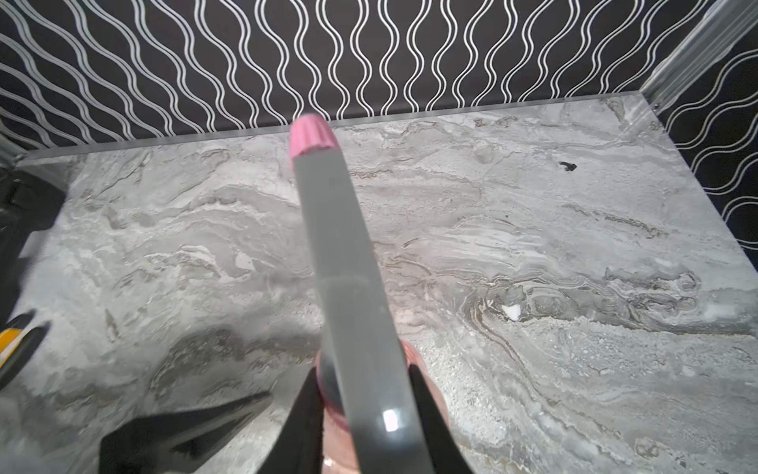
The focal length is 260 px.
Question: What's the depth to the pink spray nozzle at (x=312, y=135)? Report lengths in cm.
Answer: It's roughly 8.8 centimeters from the lens.

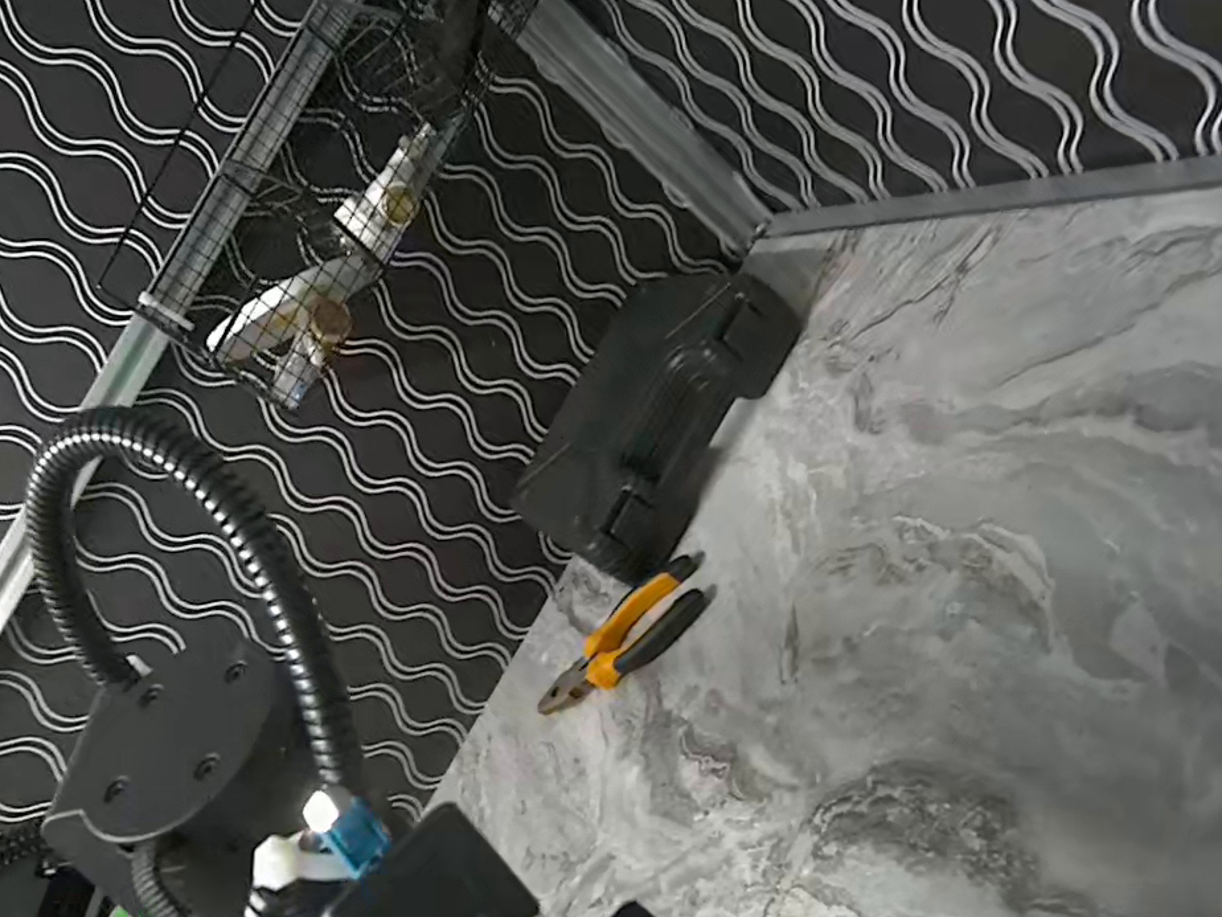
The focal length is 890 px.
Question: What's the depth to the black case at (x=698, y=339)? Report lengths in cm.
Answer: It's roughly 67.8 centimeters from the lens.

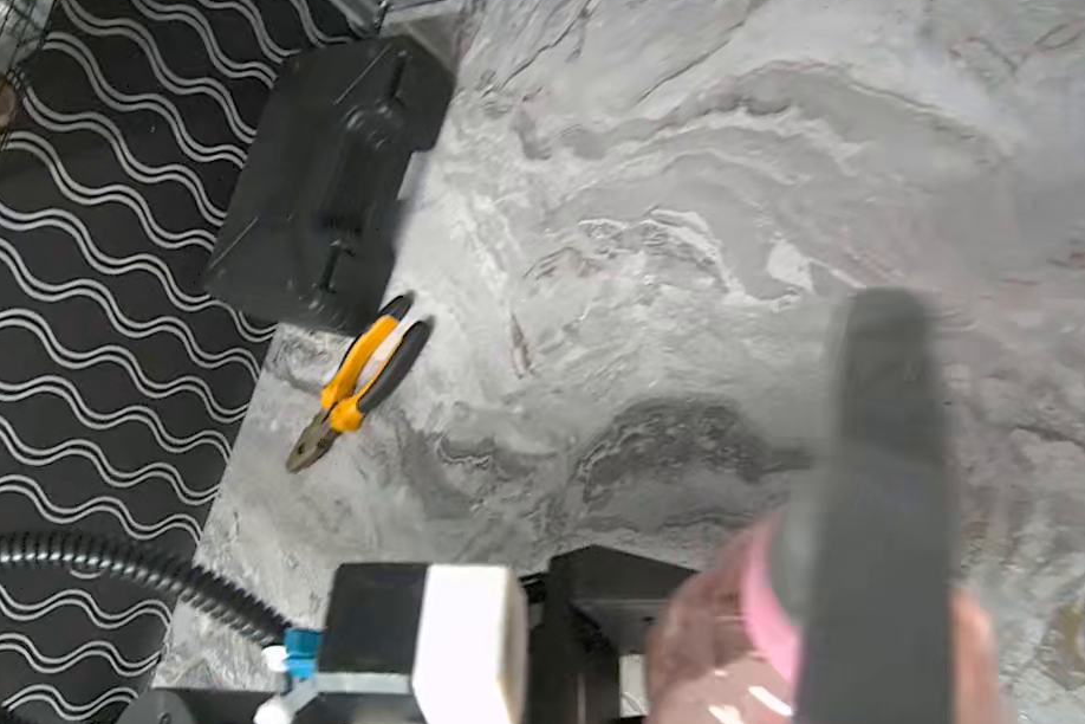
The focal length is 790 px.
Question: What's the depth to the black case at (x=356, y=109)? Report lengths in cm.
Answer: It's roughly 66.1 centimeters from the lens.

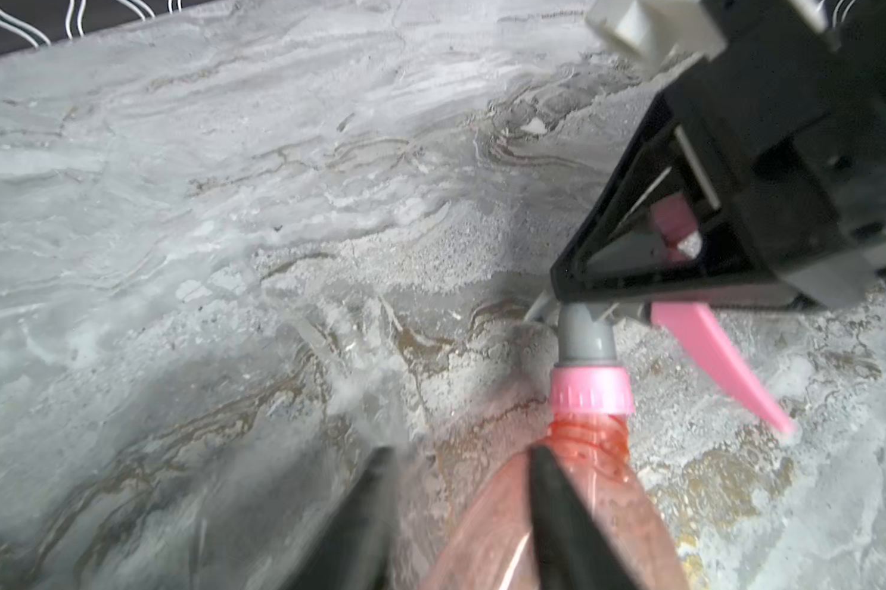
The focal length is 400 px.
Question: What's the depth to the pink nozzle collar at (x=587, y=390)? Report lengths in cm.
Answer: It's roughly 14.8 centimeters from the lens.

